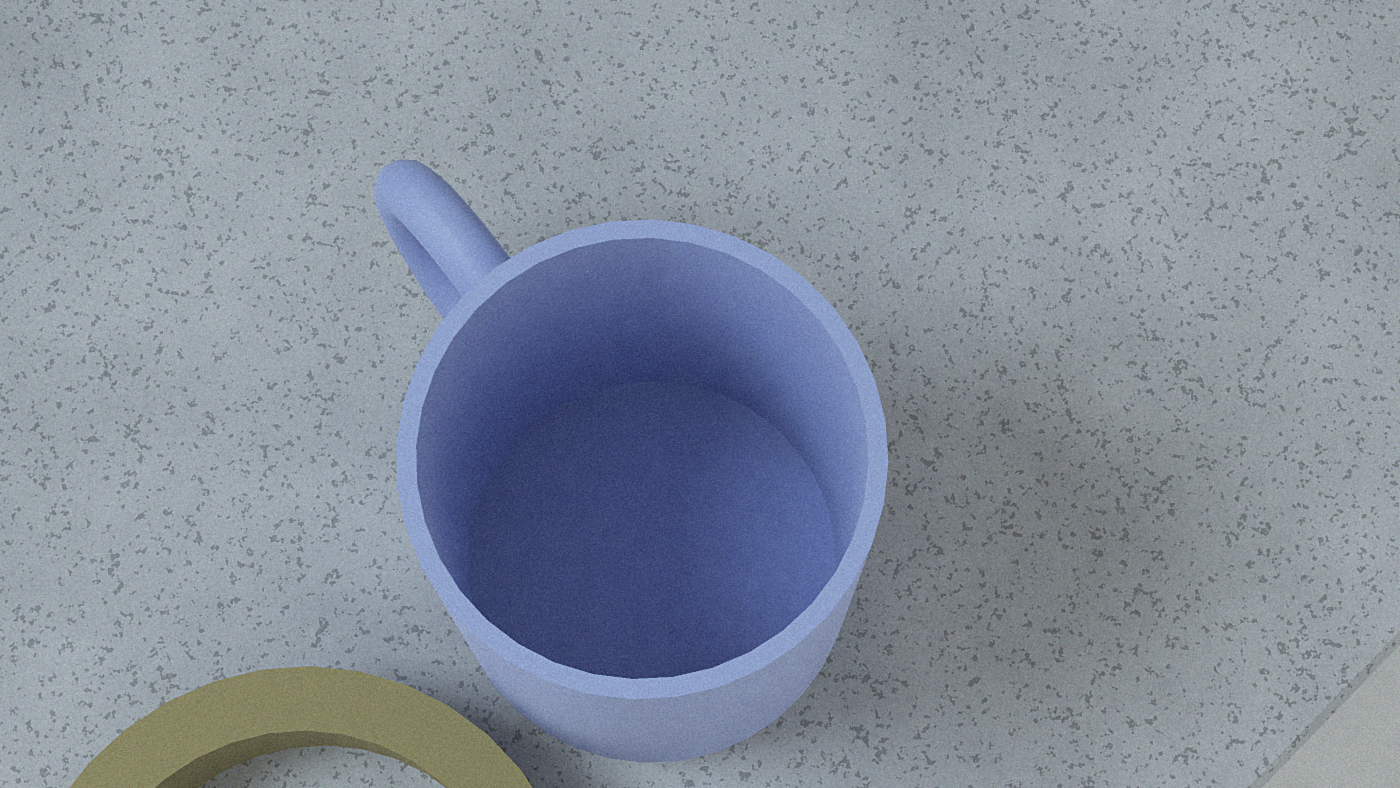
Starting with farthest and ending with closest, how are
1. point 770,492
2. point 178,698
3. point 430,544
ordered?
point 770,492
point 178,698
point 430,544

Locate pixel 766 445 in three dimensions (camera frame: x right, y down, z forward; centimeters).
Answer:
(1.3, 1.0, 46.1)

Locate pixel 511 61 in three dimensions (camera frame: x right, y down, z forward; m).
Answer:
(-0.038, -0.066, 0.485)

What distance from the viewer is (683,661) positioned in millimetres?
451

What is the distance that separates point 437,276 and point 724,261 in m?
0.075

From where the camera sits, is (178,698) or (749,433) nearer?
(178,698)

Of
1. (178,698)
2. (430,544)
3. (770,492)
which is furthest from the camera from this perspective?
(770,492)

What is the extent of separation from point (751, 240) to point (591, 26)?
55 mm

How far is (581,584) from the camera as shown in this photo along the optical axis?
0.454 meters

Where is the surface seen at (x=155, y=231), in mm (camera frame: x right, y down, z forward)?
(-106, -32, 476)

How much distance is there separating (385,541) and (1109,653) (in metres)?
0.138

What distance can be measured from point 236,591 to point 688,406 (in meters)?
0.092

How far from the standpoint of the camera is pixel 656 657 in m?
0.451

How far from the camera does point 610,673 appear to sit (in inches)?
17.72

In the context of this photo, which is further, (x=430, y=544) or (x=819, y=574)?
(x=819, y=574)

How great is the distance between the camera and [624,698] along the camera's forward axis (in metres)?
0.361

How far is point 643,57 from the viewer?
485mm

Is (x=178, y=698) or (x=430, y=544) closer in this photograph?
(x=430, y=544)

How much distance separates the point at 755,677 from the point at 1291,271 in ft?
0.538

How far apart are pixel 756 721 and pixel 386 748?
66 mm

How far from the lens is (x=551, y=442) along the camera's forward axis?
461mm

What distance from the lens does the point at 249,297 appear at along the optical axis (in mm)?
472

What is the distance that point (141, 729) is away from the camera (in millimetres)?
427
